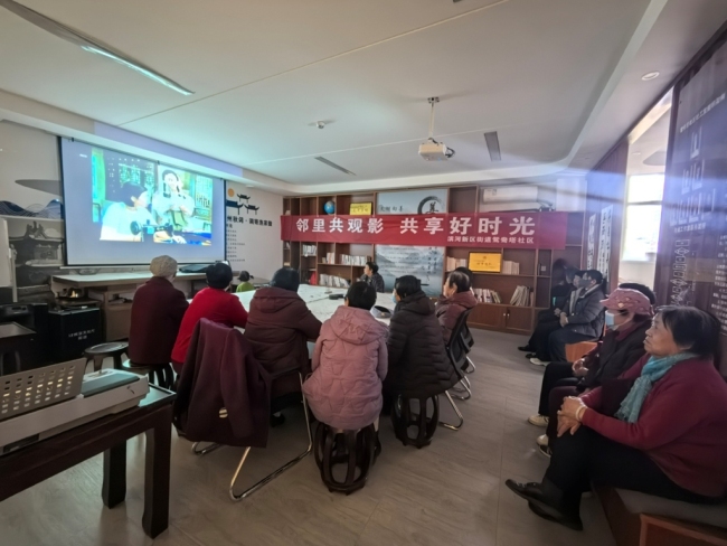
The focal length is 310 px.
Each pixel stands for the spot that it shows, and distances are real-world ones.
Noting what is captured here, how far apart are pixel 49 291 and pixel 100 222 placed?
3.36 feet

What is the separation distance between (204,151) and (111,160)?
3.80 ft

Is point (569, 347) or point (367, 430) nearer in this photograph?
point (367, 430)

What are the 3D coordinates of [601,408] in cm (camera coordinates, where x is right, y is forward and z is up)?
(125, 162, -71)

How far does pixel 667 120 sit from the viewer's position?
8.45ft

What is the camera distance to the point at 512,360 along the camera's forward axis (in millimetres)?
3850

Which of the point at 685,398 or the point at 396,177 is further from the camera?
the point at 396,177

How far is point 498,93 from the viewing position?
2.65 meters

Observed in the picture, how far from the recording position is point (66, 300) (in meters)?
3.64

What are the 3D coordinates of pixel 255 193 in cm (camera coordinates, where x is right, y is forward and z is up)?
(-228, 651, 169)

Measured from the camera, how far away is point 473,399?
282 centimetres

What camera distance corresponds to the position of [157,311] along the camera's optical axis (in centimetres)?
220

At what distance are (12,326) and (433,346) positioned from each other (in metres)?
3.06

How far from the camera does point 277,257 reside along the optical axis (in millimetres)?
7203

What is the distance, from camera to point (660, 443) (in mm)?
1208

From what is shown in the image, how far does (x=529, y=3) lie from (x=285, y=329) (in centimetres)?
228

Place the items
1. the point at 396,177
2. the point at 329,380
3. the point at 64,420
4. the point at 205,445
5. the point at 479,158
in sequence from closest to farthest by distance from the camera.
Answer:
the point at 64,420, the point at 329,380, the point at 205,445, the point at 479,158, the point at 396,177

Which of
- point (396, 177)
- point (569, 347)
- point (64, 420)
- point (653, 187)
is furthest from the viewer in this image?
point (396, 177)

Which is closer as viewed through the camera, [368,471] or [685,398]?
[685,398]

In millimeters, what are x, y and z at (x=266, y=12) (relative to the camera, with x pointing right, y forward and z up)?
(-572, 1820, 1538)

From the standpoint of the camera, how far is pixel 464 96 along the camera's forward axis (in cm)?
272

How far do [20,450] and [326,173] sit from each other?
5.34 metres

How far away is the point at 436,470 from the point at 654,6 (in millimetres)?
2813
